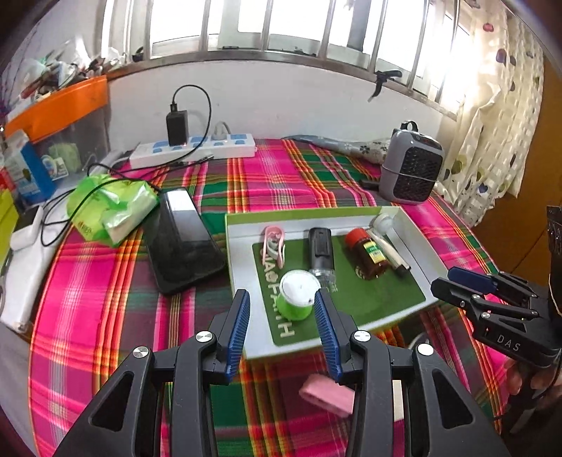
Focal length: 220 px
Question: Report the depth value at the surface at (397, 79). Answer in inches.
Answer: ~16 inches

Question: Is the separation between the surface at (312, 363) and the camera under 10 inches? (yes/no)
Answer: yes

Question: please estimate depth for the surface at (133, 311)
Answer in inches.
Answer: ~6 inches

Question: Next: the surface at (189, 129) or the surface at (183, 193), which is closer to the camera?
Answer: the surface at (183, 193)

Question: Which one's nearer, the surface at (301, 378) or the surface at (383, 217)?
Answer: the surface at (301, 378)

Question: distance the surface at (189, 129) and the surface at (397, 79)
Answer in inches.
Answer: ~23 inches

